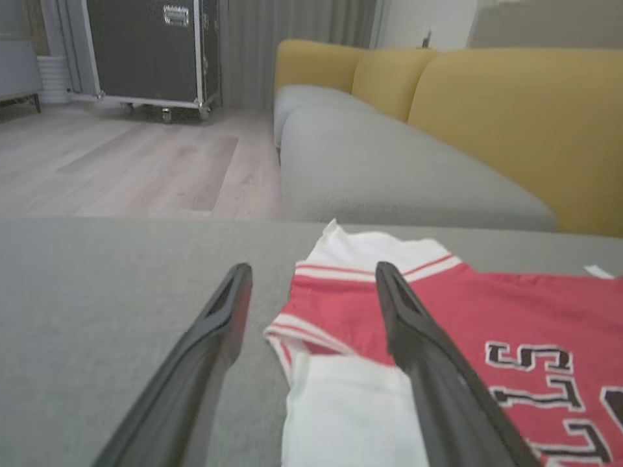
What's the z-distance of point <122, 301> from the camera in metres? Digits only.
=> 0.233
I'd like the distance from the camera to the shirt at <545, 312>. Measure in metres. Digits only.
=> 0.258
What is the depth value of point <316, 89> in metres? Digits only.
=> 2.292
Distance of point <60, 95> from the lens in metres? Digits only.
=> 2.526
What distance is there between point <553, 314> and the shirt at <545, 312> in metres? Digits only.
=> 0.007
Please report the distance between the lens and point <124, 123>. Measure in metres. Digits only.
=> 2.220
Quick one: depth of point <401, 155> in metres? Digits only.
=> 0.796
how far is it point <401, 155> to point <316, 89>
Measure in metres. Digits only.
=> 1.723
